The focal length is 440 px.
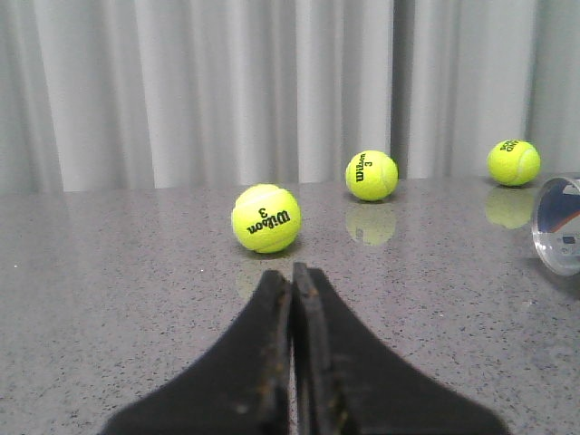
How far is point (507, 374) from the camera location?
261mm

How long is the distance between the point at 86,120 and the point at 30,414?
21.17 inches

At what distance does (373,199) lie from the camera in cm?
59.0

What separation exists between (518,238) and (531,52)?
35.4cm

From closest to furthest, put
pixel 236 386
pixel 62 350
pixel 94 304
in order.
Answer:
pixel 236 386 → pixel 62 350 → pixel 94 304

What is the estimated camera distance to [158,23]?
654 mm

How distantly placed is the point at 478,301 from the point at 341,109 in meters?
0.443

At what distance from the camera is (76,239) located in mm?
510

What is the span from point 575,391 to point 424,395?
0.240 m

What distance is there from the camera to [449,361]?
0.897 feet

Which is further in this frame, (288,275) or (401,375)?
(288,275)

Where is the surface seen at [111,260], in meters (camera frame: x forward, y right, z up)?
(0.444, -0.179, -0.063)

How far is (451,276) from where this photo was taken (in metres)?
0.382

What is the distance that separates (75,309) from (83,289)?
37mm

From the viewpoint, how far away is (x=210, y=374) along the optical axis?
69 mm

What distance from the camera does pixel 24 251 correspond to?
18.88 inches

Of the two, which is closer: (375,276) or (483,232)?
(375,276)

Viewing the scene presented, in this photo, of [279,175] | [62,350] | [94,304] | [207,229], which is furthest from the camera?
[279,175]

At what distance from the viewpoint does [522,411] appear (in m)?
0.232

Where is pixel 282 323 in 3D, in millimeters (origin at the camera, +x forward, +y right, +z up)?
(93, -2, -26)

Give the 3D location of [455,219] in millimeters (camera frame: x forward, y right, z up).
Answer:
(521, 192, -26)

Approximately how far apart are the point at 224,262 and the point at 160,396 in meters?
0.369

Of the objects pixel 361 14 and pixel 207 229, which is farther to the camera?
pixel 361 14
